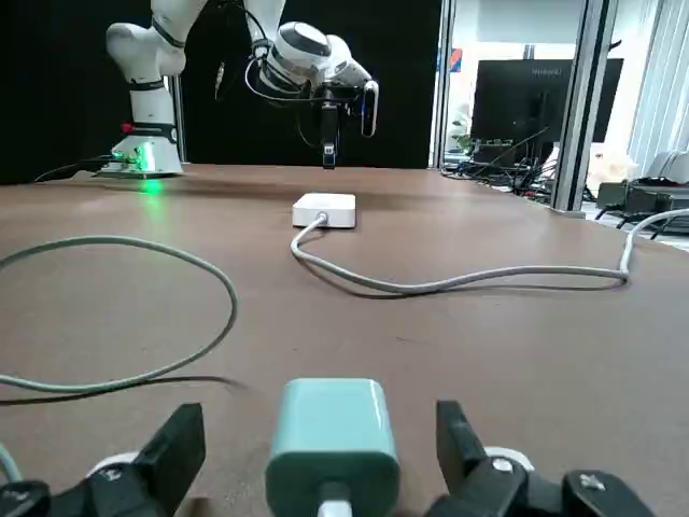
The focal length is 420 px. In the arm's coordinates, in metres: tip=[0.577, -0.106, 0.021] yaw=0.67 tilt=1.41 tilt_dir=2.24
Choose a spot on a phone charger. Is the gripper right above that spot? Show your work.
Phone charger: at (326, 431)
Going straight down, the gripper lands at: (323, 406)
Offset right in the picture ≈ 0.002 m
Offset up in the picture ≈ -0.017 m
Picture right, in the arm's axes = (cos(yaw), sin(yaw)) = (cos(0.67), sin(0.67)) = (0.784, 0.621)
Picture up, in the arm's axes = (-sin(yaw), cos(yaw)) = (-0.621, 0.784)
Move = offset right * picture right + offset up * picture up = 0.002 * (0.784, 0.621) + (-0.017) * (-0.621, 0.784) = (0.012, -0.012) m
New position = tip + move = (0.577, -0.106) + (0.012, -0.012) = (0.589, -0.118) m
Distance to move = sqrt(0.012^2 + (-0.012)^2) = 0.017 m
Lined up (within 0.02 m)? 0.017 < 0.02, so yes
